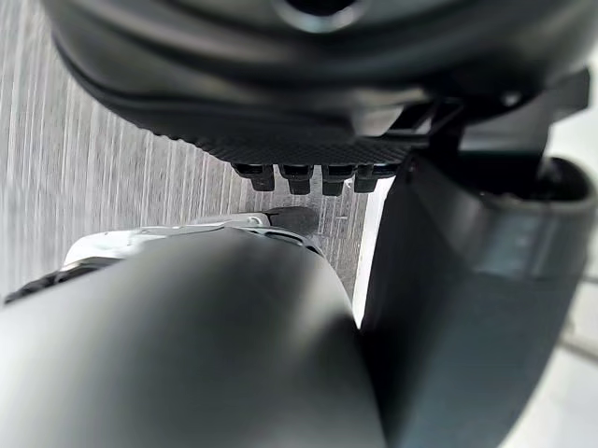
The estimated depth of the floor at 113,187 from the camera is 0.593 m.
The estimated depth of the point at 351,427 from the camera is 0.062 m.
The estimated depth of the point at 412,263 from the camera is 0.056 m.
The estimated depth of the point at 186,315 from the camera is 0.068 m.
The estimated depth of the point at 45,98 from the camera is 0.566 m.
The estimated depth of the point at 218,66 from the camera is 0.050 m.
